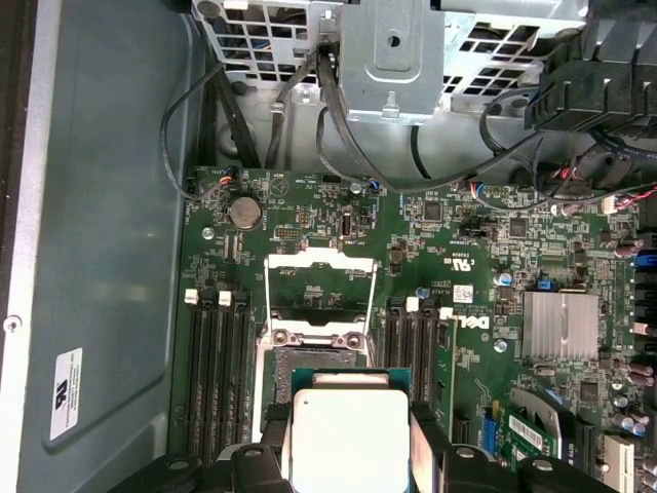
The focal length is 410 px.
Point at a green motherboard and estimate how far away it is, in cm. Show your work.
Location: (459, 269)
Edge pixels: (178, 313), (630, 325)
Apparent span = sqrt((630 - 178)^2 + (325 - 313)^2) = 452 px
Physical span: about 29.8 cm
Distance = focal length * physical span / apparent span = 410 * 29.8 / 452 = 27.0 cm
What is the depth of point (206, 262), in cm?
26.4
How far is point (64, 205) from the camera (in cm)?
13.9
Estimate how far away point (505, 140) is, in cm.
28.8
